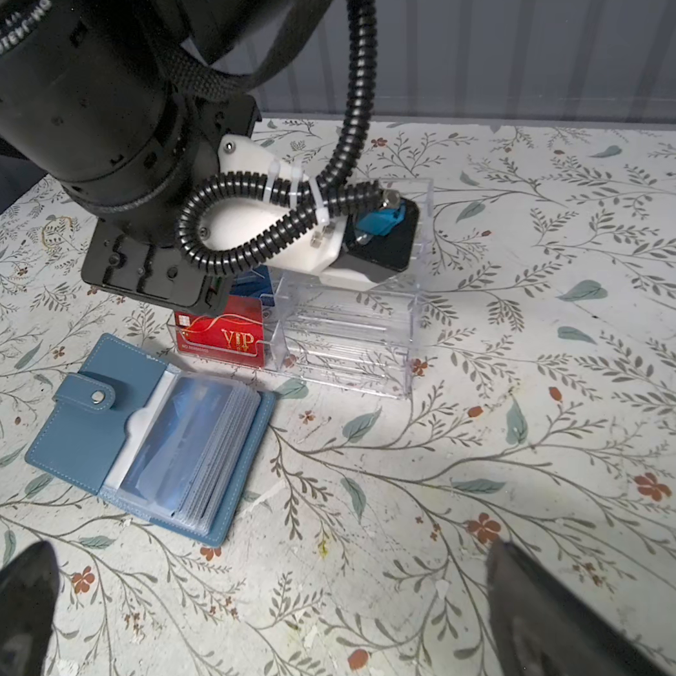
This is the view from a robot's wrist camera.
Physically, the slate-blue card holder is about one hundred forty-nine millimetres in length.
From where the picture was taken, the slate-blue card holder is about three hundred fifteen millimetres away.
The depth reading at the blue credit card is two hundred ninety-three millimetres.
